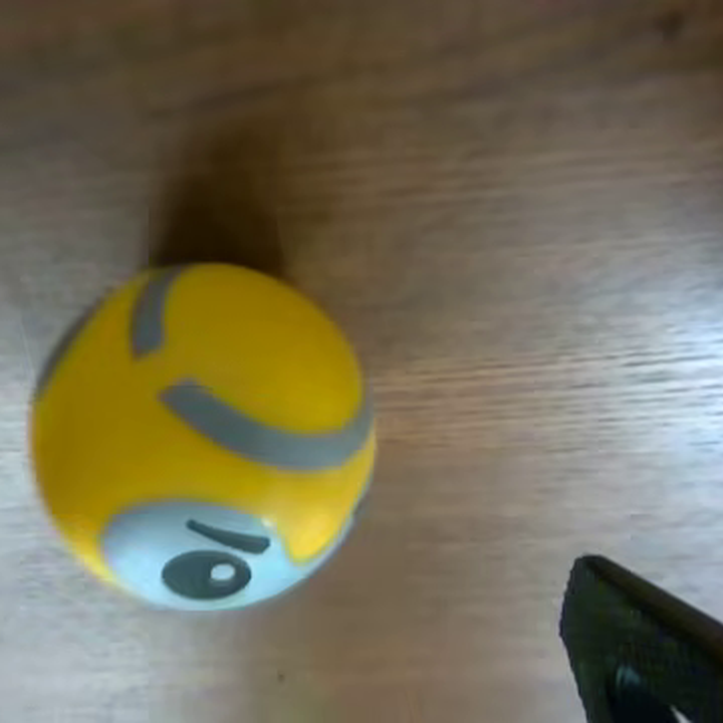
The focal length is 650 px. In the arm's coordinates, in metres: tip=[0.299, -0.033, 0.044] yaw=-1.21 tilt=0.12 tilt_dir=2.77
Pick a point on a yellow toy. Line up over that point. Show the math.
Yellow toy: pixel (203, 422)
Going straight down, the gripper lands at: (274, 586)
Error right in the picture ≈ -0.010 m
Error up in the picture ≈ 0.025 m
Picture right, in the arm's axes = (cos(yaw), sin(yaw)) = (cos(-1.21), sin(-1.21)) = (0.353, -0.936)
Picture up, in the arm's axes = (-sin(yaw), cos(yaw)) = (0.936, 0.353)
Move = error right × picture right + error up × picture up = -0.010 × (0.353, -0.936) + 0.025 × (0.936, 0.353) = (0.020, 0.018) m
Goal = tip + move = (0.299, -0.033) + (0.020, 0.018) = (0.319, -0.015) m
Length of the move = √(0.020² + 0.018²) = 0.027 m
Lined up already (within 0.02 m)? 0.027 ≥ 0.02, so no
